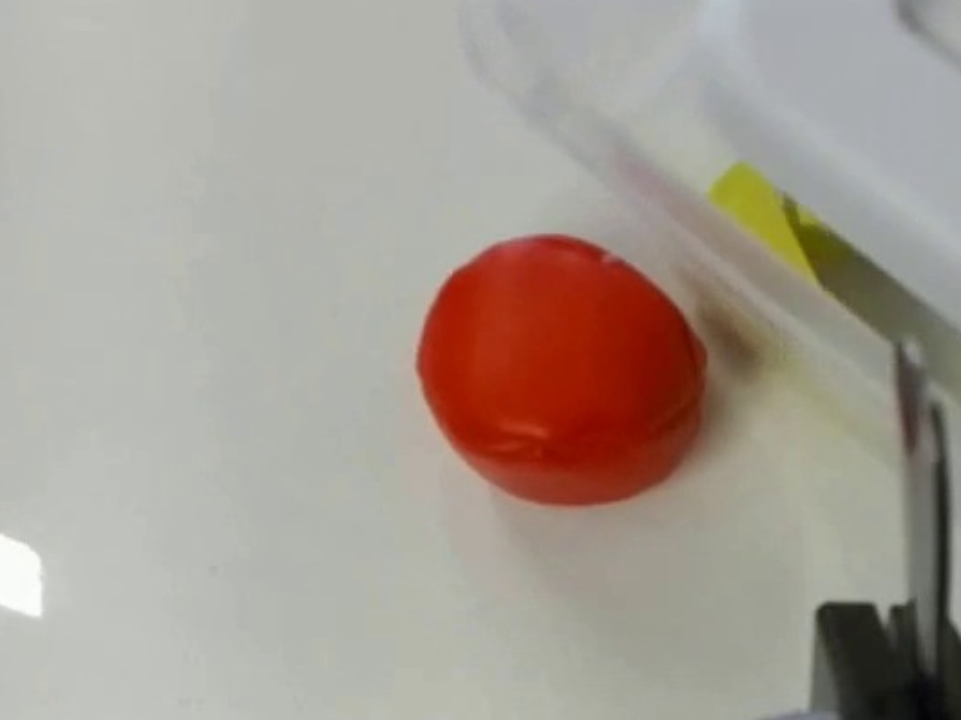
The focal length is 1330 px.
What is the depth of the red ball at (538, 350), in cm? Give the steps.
Physical span ≈ 6.1 cm
Edges: (456, 269), (666, 478)
Apparent span = √((666 − 456)² + (478 − 269)²) = 296 px
Distance from the camera = focal length × physical span / apparent span = 1330 × 6.1 / 296 = 27.4 cm
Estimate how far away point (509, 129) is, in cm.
31.4
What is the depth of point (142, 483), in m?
0.31
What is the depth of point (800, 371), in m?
0.30
